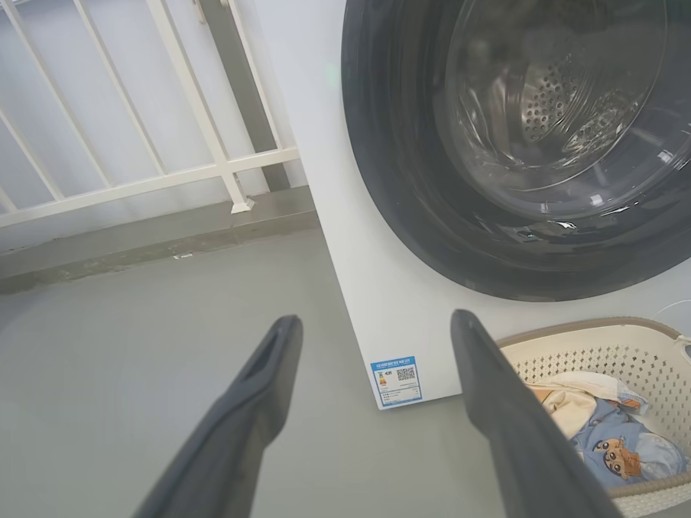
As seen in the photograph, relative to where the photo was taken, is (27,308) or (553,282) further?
(27,308)

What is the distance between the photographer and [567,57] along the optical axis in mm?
361

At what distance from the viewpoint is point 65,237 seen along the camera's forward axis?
4.054ft

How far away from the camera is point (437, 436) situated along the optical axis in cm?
53.9

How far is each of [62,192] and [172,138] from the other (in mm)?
356

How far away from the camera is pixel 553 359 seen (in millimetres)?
504

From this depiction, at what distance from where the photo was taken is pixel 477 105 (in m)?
0.377

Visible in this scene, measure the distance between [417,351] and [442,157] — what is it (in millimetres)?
269

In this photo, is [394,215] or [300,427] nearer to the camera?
[394,215]

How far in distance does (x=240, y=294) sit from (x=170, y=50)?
1.989 ft

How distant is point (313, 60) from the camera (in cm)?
32.7

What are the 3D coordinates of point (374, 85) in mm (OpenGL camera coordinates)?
(24, 145, -315)

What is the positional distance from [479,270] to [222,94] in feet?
2.980

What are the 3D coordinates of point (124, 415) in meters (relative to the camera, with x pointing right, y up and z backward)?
(-0.394, -0.280, -0.710)

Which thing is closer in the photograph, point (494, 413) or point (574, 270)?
point (494, 413)

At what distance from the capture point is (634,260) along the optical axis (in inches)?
15.41

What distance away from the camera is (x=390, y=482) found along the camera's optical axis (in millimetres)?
504

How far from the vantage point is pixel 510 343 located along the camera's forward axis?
496 millimetres

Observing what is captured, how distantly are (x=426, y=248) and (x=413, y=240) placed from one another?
0.018 m

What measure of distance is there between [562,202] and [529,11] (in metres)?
0.209

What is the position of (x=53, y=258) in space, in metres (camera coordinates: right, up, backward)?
(-0.834, 0.001, -1.150)

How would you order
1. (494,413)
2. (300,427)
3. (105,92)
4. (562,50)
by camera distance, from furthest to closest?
(105,92) > (300,427) > (562,50) > (494,413)

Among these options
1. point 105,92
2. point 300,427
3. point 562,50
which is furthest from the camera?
point 105,92
